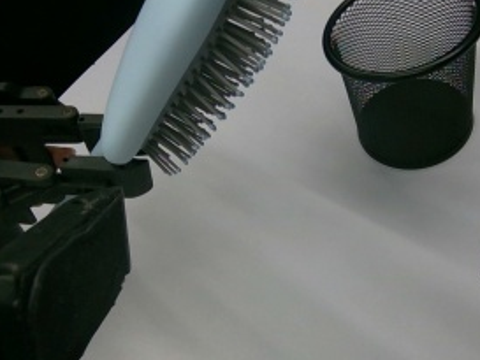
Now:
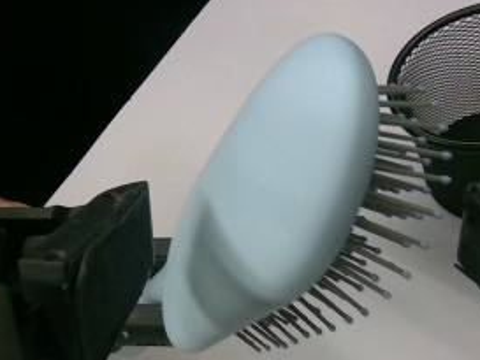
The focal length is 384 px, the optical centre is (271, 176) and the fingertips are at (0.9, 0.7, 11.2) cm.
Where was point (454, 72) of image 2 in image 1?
[379, 35]
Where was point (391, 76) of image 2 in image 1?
[325, 34]
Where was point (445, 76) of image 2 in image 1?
[373, 39]
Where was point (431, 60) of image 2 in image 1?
[359, 20]
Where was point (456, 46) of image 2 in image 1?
[380, 9]
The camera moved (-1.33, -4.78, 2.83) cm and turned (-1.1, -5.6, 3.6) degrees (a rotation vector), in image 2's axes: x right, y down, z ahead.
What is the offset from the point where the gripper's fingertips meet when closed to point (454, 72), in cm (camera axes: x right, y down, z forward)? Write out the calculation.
Same point in image 1: (379, 35)
Lens distortion: small
With the camera's turn undone = (379, 35) rotated by (1.1, 5.6, -3.6) degrees = (412, 14)
Shift in y = 14 - 72 = -58 px
Pixels from centre = 14 - 176 = -162 px
Depth = (focal length * move down - pixels from centre * move ahead) / shift = (384 * (-4.78) - (-162) * 2.83) / (-58) = (-1835.52 - (-458.46)) / (-58) = -1377.06 / (-58) = 23.7 cm
Right of the camera = (x - centre x) * depth / focal length = (454 - 271) * 23.7 / 384 = 11.3 cm
Down from the camera = (y - centre y) * depth / focal length = (72 - 176) * 23.7 / 384 = -6.4 cm
From the fingertips = (right, down, depth) - fingertips = (11.3, -6.4, 23.7) - (0.9, 0.7, 11.2) = (10.4, -7.1, 12.5) cm
If I closed now, would that point be between the fingertips? no
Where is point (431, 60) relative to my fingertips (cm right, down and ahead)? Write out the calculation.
Same point in image 1: (359, 20)
Lens distortion: small
With the camera's turn undone = (359, 20) rotated by (1.1, 5.6, -3.6) degrees = (390, 0)
Shift in y = 0 - 60 = -60 px
Pixels from centre = 0 - 176 = -176 px
Depth = (focal length * move down - pixels from centre * move ahead) / shift = (384 * (-4.78) - (-176) * 2.83) / (-60) = (-1835.52 - (-498.08)) / (-60) = -1337.44 / (-60) = 22.3 cm
Right of the camera = (x - centre x) * depth / focal length = (431 - 271) * 22.3 / 384 = 9.3 cm
Down from the camera = (y - centre y) * depth / focal length = (60 - 176) * 22.3 / 384 = -6.7 cm
From the fingertips = (right, down, depth) - fingertips = (9.3, -6.7, 22.3) - (0.9, 0.7, 11.2) = (8.4, -7.4, 11.1) cm
If I closed now, would that point be between the fingertips? no
